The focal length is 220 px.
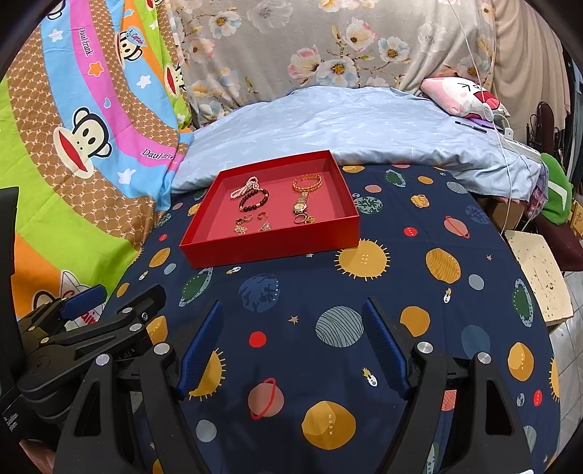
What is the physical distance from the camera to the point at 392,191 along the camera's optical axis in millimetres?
371

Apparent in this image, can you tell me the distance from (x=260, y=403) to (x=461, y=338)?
0.21 meters

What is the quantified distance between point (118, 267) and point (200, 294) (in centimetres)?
23.6

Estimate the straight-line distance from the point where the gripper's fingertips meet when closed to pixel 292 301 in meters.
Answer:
0.13

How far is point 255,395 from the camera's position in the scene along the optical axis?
18.0 centimetres

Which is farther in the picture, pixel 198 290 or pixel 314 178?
pixel 314 178

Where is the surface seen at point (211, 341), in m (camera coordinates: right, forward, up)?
(-0.039, 0.096, -0.045)

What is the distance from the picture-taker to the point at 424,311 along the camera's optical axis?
207 millimetres

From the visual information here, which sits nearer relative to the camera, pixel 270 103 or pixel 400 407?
pixel 400 407

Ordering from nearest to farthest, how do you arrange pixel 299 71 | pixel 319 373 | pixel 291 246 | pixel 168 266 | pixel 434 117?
pixel 319 373 → pixel 291 246 → pixel 168 266 → pixel 434 117 → pixel 299 71

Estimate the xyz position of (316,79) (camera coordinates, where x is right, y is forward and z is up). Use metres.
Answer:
(0.124, 0.950, 0.873)

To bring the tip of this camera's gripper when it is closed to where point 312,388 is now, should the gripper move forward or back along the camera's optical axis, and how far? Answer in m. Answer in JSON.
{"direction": "forward", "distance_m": 0.048}

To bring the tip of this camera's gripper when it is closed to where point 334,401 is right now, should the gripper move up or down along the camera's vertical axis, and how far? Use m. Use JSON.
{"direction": "down", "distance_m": 0.103}

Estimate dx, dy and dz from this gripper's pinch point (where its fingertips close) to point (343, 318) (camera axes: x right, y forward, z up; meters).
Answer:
(0.052, 0.096, -0.041)

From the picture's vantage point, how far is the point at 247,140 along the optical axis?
2.049 ft

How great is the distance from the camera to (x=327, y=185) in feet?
1.39

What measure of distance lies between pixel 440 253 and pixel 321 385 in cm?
22.1

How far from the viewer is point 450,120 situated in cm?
60.9

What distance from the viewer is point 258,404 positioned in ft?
0.57

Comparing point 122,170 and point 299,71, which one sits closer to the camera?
point 122,170

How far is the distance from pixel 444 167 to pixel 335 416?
0.55 metres

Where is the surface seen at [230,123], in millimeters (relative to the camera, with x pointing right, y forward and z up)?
(-286, 895, 558)

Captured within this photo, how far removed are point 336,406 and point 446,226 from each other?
0.29 meters

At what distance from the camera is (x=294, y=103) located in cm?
94.6

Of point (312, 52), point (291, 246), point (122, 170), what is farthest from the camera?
point (312, 52)

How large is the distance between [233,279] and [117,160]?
539mm

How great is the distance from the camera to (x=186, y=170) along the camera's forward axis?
0.55 m
